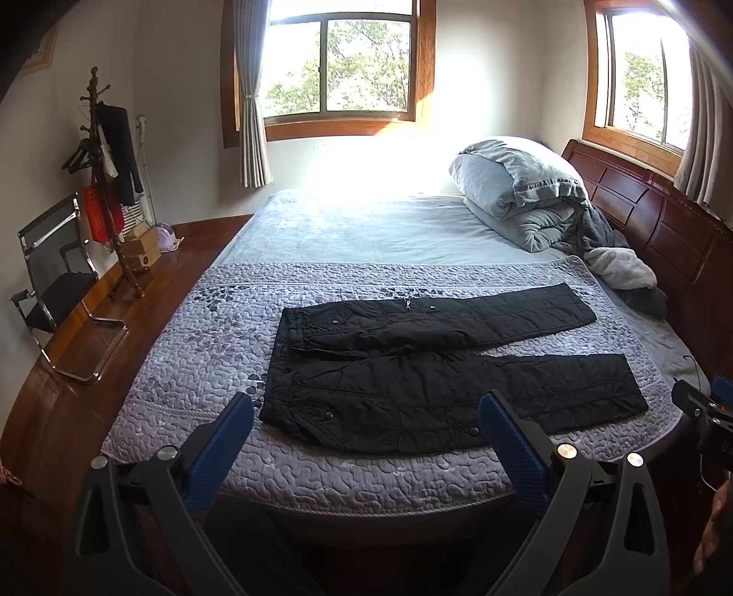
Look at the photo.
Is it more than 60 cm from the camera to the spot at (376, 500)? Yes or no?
no
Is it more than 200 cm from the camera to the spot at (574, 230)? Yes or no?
no
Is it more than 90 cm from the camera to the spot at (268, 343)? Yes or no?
no
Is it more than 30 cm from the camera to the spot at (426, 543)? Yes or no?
yes
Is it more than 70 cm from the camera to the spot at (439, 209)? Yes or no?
yes
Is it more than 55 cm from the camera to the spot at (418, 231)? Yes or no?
yes
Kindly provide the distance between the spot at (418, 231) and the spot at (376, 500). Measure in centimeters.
107.7 cm
